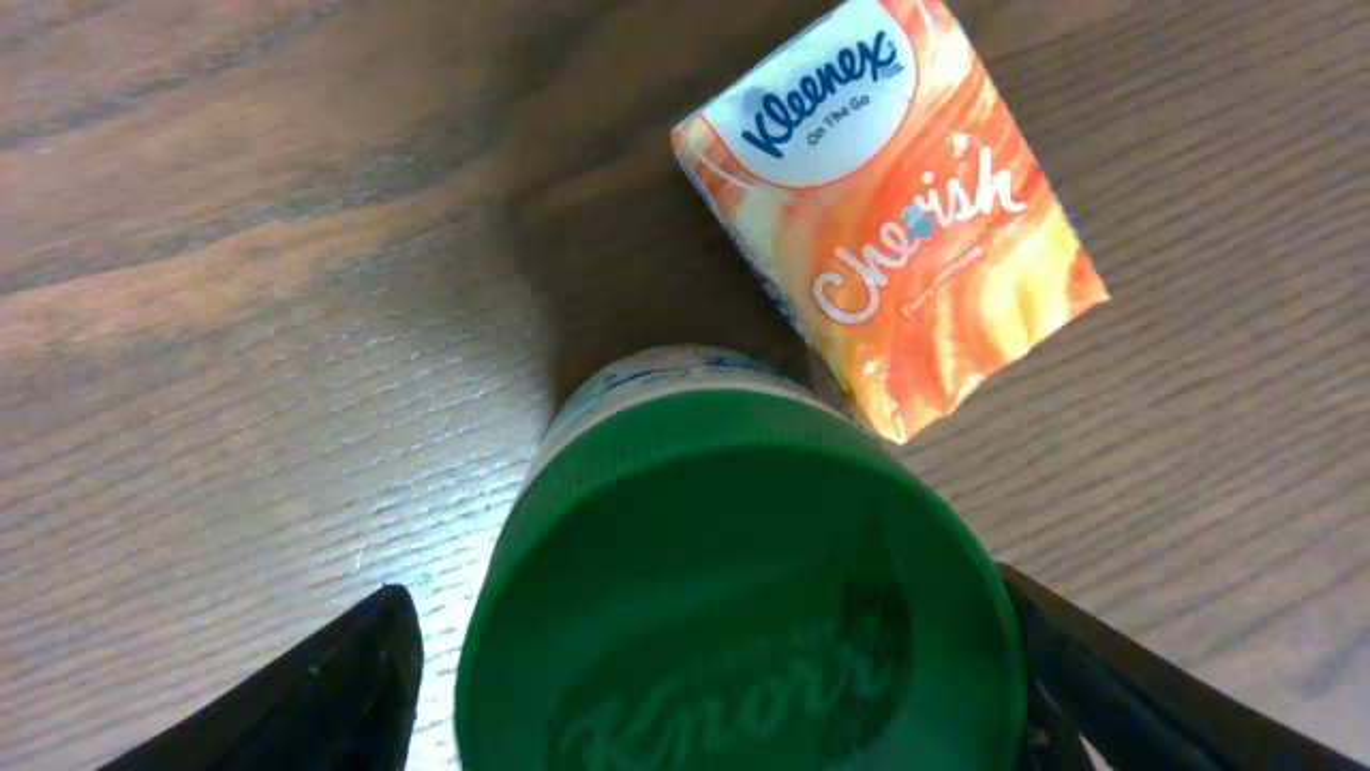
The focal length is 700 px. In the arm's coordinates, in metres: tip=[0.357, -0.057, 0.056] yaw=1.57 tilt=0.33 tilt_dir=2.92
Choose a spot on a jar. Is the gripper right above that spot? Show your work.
Jar: pixel (737, 590)
Going straight down, the gripper lands at: (677, 637)
Offset right in the picture ≈ 0.005 m
Offset up in the picture ≈ 0.015 m
Picture right, in the arm's axes = (cos(yaw), sin(yaw)) = (cos(1.57), sin(1.57)) = (0.001, 1.000)
Picture up, in the arm's axes = (-sin(yaw), cos(yaw)) = (-1.000, 0.001)
Move = offset right · picture right + offset up · picture up = 0.005 · (0.001, 1.000) + 0.015 · (-1.000, 0.001) = (-0.015, 0.005) m
New position = tip + move = (0.357, -0.057) + (-0.015, 0.005) = (0.342, -0.052) m
Length of the move = √((-0.015)² + 0.005²) = 0.016 m
Lined up (within 0.02 m)? 0.016 < 0.02, so yes
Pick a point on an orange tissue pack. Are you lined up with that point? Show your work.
Orange tissue pack: pixel (889, 204)
Going straight down, the gripper lands at: (677, 637)
Offset right in the picture ≈ 0.041 m
Offset up in the picture ≈ 0.063 m
Picture right, in the arm's axes = (cos(yaw), sin(yaw)) = (cos(1.57), sin(1.57)) = (0.001, 1.000)
Picture up, in the arm's axes = (-sin(yaw), cos(yaw)) = (-1.000, 0.001)
Move = offset right · picture right + offset up · picture up = 0.041 · (0.001, 1.000) + 0.063 · (-1.000, 0.001) = (-0.063, 0.041) m
New position = tip + move = (0.357, -0.057) + (-0.063, 0.041) = (0.294, -0.016) m
Length of the move = √((-0.063)² + 0.041²) = 0.075 m
Lined up (within 0.02 m)? 0.075 ≥ 0.02, so no
